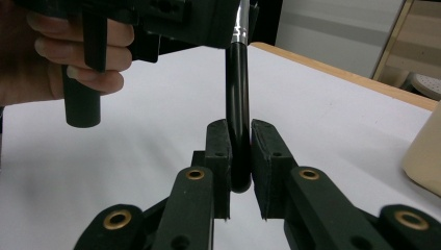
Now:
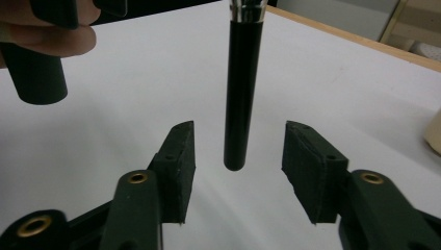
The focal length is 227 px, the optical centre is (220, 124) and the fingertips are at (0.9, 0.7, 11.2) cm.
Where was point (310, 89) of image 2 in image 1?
[302, 123]
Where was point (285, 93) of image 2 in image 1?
[280, 126]
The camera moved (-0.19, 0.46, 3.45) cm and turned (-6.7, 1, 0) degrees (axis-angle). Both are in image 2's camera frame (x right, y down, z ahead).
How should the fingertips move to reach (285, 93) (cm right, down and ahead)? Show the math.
In image 1: (280, 126)
Lens distortion: small
With the camera's turn undone = (280, 126) rotated by (6.7, -1, 0) degrees = (276, 99)
Shift in x = 276 - 285 = -9 px, too small to triangulate
Estimated depth ~ 26.2 cm
Right of the camera = (x - centre x) * depth / focal length = (285 - 220) * 26.2 / 227 = 7.5 cm
Down from the camera = (y - centre y) * depth / focal length = (93 - 124) * 26.2 / 227 = -3.6 cm
From the fingertips = (right, down, depth) - fingertips = (7.5, -3.6, 26.2) - (0.9, 0.7, 11.2) = (6.6, -4.3, 15.0) cm
Between the fingers? no
